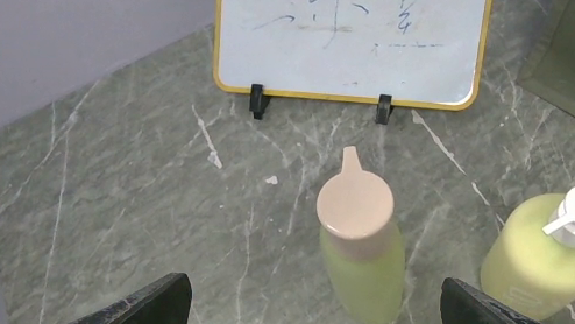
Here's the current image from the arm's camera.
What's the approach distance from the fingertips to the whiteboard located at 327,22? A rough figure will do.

Depth-wise, along the approach, the whiteboard located at 327,22 lies in front of the fingers by 0.41 m.

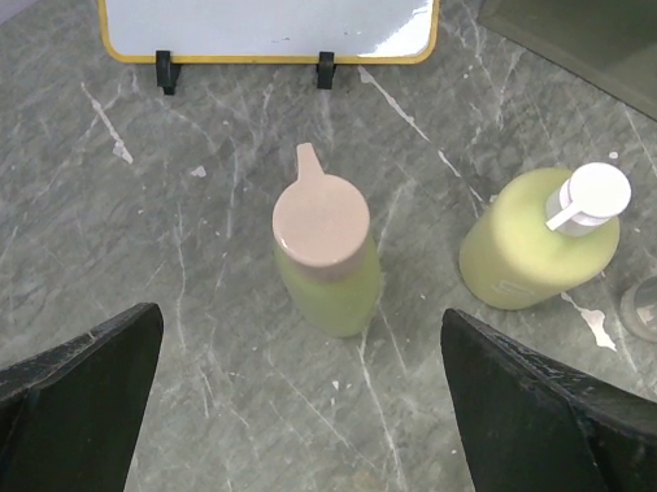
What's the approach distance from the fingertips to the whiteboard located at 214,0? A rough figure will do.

Depth-wise, along the approach, the whiteboard located at 214,0 lies in front of the fingers by 0.37 m.

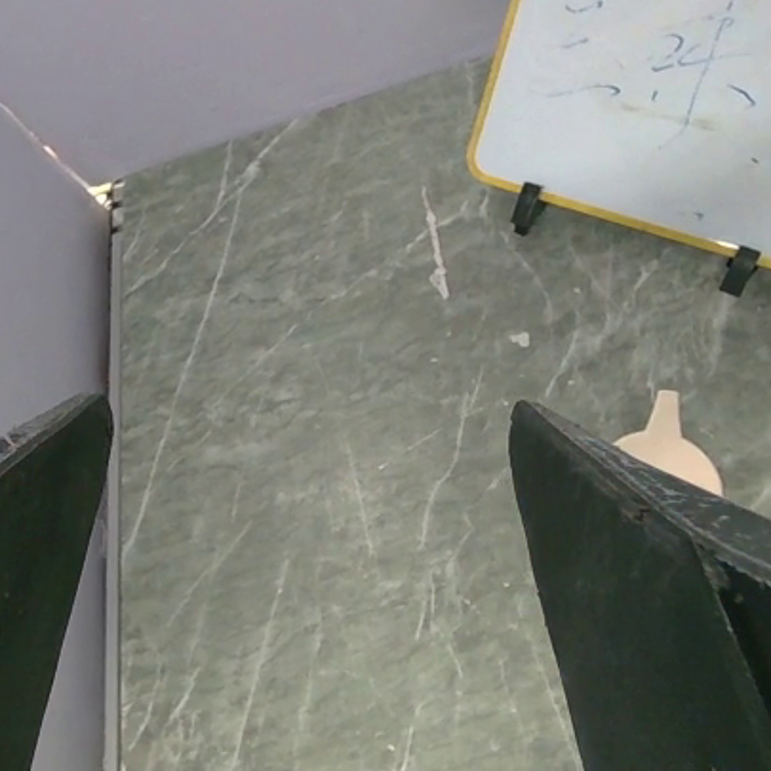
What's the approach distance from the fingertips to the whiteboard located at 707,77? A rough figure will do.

Depth-wise, along the approach, the whiteboard located at 707,77 lies in front of the fingers by 0.35 m.

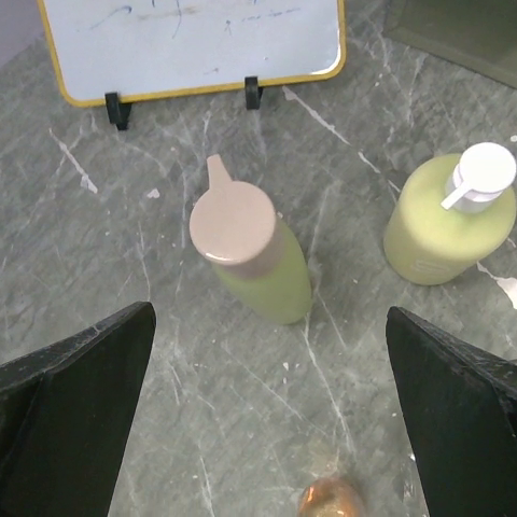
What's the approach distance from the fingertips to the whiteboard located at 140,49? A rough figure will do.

Depth-wise, along the approach, the whiteboard located at 140,49 lies in front of the fingers by 0.35 m.

